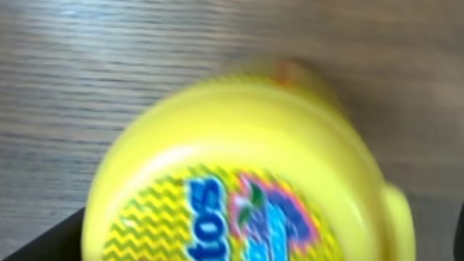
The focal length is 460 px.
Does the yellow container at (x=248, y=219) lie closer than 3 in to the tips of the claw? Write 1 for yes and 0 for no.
1
